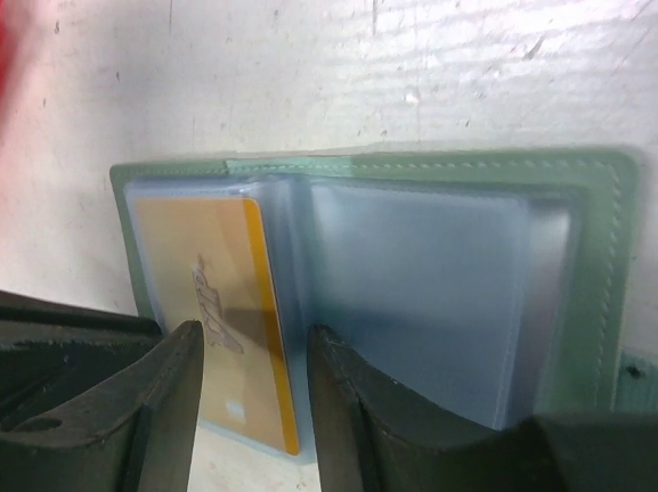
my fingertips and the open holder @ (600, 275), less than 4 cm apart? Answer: no
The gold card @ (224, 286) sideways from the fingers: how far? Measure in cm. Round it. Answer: left 1 cm
